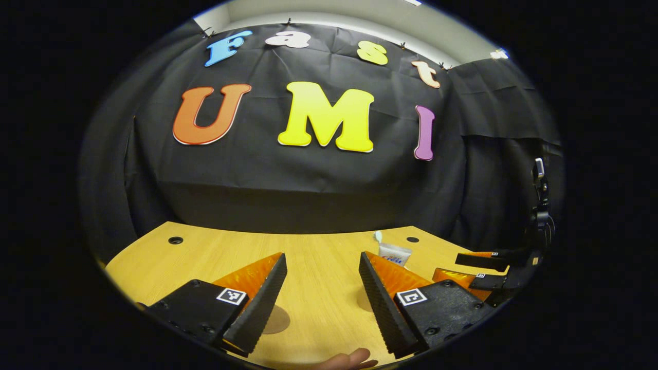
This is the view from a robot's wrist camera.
[INFO] the point at (441, 93)-the point at (381, 137) closer to camera: The point at (381, 137).
[INFO] the point at (322, 266) distance from viewpoint: 15 inches.
[INFO] depth of the point at (232, 190): 18 inches.
[INFO] the point at (322, 266)–the point at (441, 93) distance: 51 inches.
